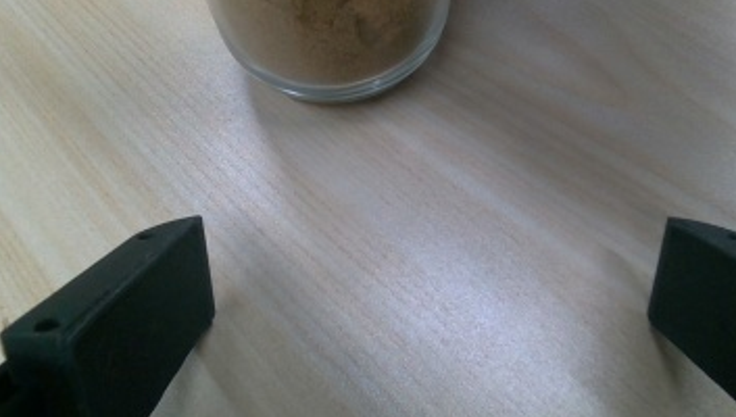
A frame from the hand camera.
3D distance between the surface at (338, 322) and the surface at (197, 144):
7.1 centimetres
3D distance between the surface at (197, 67) and the surface at (117, 105):
2.8 centimetres
3D distance between the surface at (201, 44) and the surface at (572, 205):
13.4 centimetres
the surface at (572, 205)-the surface at (197, 67) closer to camera:
the surface at (572, 205)
camera-to-surface at (119, 203) distance:
13.5 centimetres
the surface at (117, 105) depth estimate:
15.0 centimetres
the surface at (338, 322) camera range:
11.7 centimetres
